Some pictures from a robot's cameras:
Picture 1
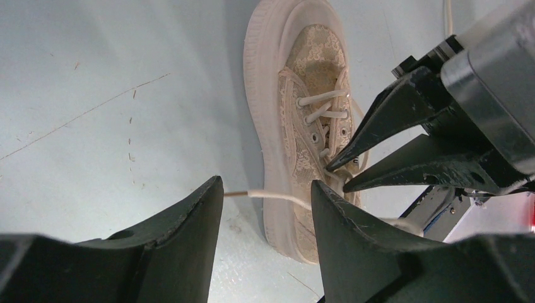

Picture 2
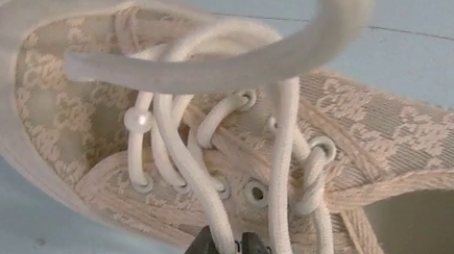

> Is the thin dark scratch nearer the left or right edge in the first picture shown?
left
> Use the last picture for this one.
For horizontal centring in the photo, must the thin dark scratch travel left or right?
left
